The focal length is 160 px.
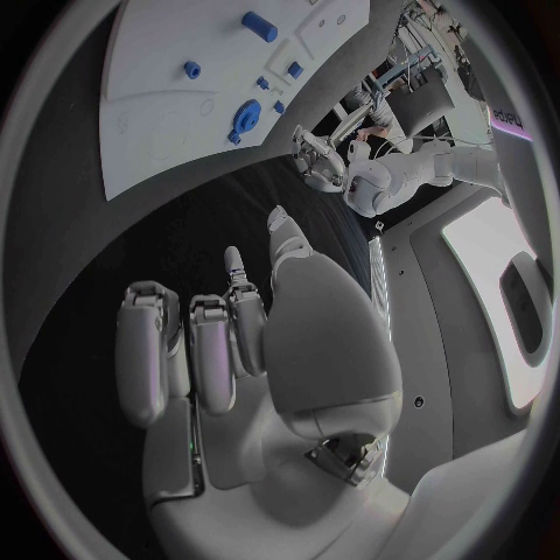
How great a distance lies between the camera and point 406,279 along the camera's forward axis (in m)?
1.55

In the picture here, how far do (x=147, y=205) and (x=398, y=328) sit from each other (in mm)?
1898

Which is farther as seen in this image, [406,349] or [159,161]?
[406,349]

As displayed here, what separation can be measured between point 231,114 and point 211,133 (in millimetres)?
43

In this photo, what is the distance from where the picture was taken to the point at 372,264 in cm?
222.7

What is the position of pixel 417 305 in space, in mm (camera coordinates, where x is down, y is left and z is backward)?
(215, -1490, -1252)

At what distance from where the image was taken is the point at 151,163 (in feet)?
0.50

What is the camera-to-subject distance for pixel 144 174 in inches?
6.04

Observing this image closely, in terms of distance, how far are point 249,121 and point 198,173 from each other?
133mm

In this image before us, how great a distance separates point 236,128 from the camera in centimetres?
23.0

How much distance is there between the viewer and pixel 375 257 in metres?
2.27

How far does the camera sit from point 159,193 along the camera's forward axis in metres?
0.22

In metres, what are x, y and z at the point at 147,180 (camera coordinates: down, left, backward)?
(-0.121, 0.194, -0.173)

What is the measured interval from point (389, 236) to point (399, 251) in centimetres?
49.5

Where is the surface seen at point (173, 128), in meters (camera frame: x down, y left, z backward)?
(-0.154, 0.131, -0.140)

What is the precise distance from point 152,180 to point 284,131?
0.43 metres

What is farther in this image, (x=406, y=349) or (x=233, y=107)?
(x=406, y=349)

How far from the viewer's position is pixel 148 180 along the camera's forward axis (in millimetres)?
175

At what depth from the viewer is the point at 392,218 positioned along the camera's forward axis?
2276 millimetres

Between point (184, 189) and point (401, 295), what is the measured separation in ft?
6.80
